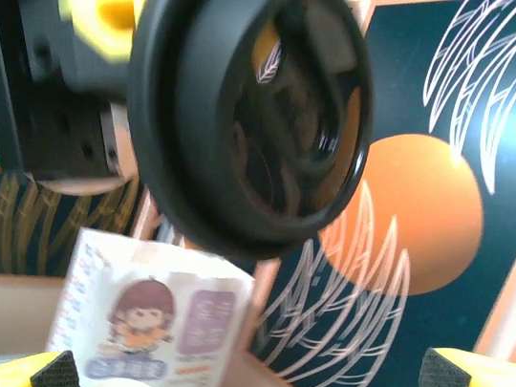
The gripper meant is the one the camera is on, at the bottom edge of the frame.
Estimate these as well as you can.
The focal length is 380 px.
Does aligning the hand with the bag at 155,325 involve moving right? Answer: No.
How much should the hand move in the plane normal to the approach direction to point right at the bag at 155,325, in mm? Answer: left 101; down 215
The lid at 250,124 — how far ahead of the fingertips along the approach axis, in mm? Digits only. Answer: 27
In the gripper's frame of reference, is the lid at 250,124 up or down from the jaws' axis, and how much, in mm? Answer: up 55
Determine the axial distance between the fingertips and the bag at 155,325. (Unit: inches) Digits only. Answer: 10.7
